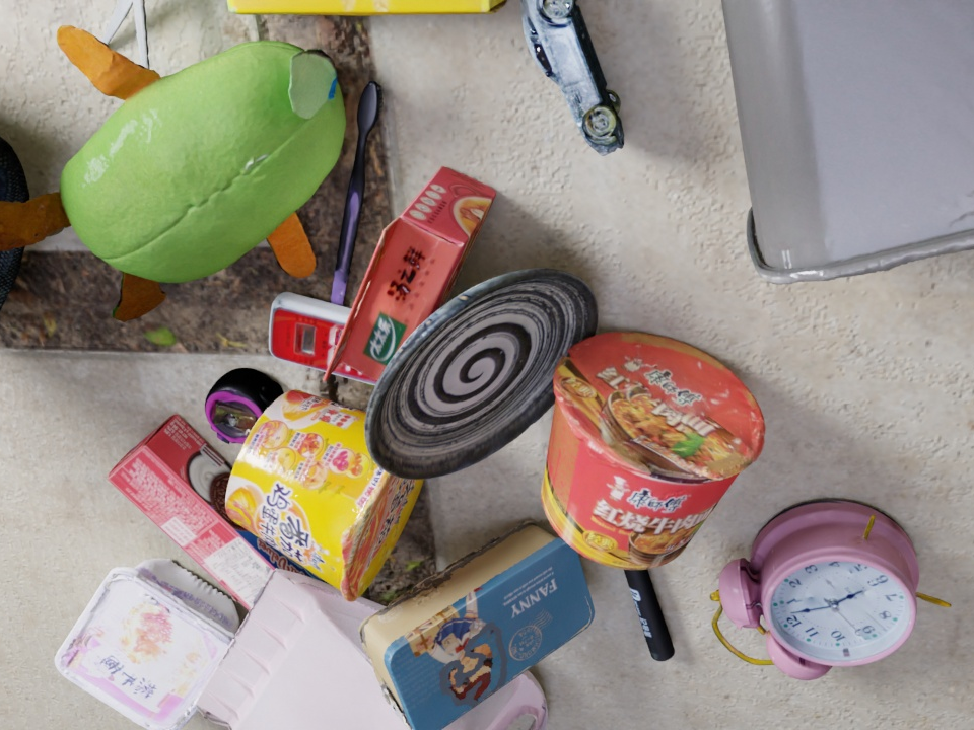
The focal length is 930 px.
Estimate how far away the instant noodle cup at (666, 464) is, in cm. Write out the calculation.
Endpoints: (645, 332), (645, 569)
True size ≈ 15.8 cm
Size in the image = 569 - 332 = 237 px
Distance = focal length × true size / size in the image = 930 × 15.8 / 237 = 62.0 cm
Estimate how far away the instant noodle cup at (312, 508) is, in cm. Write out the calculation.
Endpoints: (250, 430), (401, 534)
True size ≈ 13.5 cm
Size in the image = √((401 - 250)² + (534 - 430)²) = 183 px
Distance = focal length × true size / size in the image = 930 × 13.5 / 183 = 68.6 cm
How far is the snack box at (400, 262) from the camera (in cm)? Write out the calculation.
Endpoints: (459, 173), (357, 380)
True size ≈ 14.7 cm
Size in the image = √((459 - 357)² + (380 - 173)²) = 231 px
Distance = focal length × true size / size in the image = 930 × 14.7 / 231 = 59.2 cm
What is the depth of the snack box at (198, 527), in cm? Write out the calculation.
Endpoints: (155, 431), (303, 574)
True size ≈ 17.2 cm
Size in the image = √((303 - 155)² + (574 - 431)²) = 206 px
Distance = focal length × true size / size in the image = 930 × 17.2 / 206 = 77.7 cm
